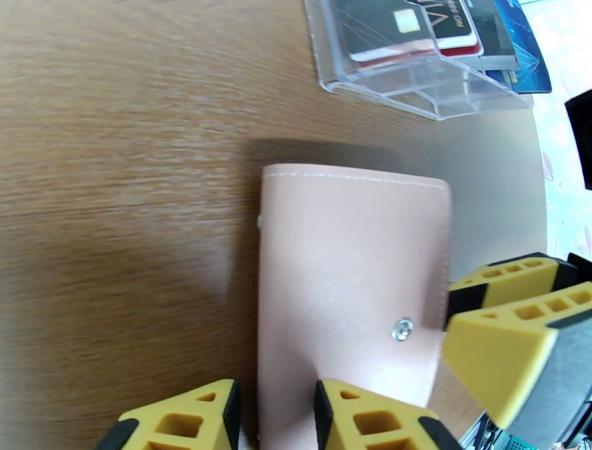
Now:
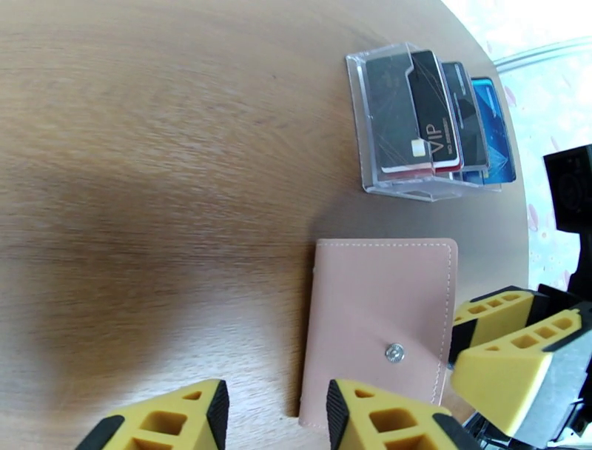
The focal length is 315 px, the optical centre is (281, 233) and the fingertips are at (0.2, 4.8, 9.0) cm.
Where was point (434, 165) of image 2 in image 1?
[437, 43]
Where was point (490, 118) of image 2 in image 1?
[506, 7]
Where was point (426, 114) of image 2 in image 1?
out of view
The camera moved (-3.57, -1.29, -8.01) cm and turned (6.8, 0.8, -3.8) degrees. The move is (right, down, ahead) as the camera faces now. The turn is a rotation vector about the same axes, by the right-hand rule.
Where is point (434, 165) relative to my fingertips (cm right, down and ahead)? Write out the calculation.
Same point in image 1: (437, 43)
Lens distortion: too large to triangulate
Depth by eye ≈ 17.7 cm
Right of the camera ≈ 9.7 cm
Down from the camera ≈ -4.3 cm
Offset = (right, down, depth) − fingertips = (9.7, -4.3, 17.7) − (0.2, 4.8, 9.0) = (9.5, -9.1, 8.7) cm
If I closed now, would that point be between the fingertips? no
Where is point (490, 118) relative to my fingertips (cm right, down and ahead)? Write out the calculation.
Same point in image 1: (506, 7)
Lens distortion: too large to triangulate
Depth by eye ≈ 19.3 cm
Right of the camera ≈ 16.9 cm
Down from the camera ≈ -9.2 cm
Offset = (right, down, depth) − fingertips = (16.9, -9.2, 19.3) − (0.2, 4.8, 9.0) = (16.7, -14.0, 10.3) cm
If I closed now, would that point be between the fingertips? no
